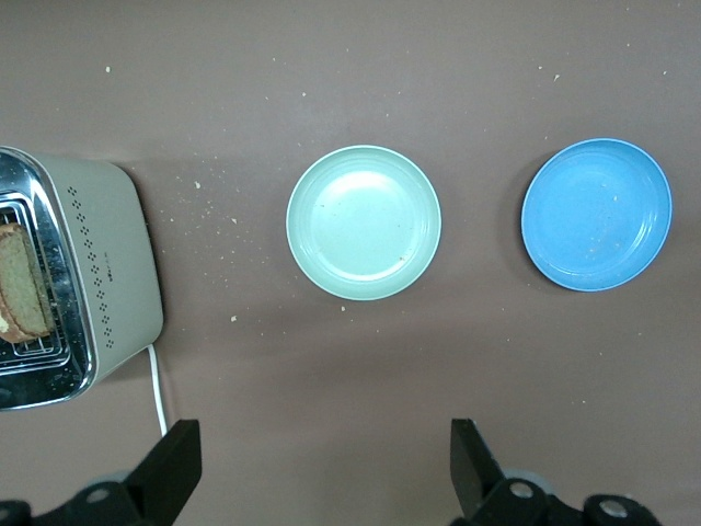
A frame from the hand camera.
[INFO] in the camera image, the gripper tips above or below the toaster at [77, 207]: below
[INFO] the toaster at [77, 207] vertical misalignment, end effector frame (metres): up by 0.099
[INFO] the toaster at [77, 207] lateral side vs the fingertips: left
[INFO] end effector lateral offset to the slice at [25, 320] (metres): left by 0.281
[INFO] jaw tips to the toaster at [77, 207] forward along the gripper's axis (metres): 0.256
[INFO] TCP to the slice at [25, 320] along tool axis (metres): 0.208
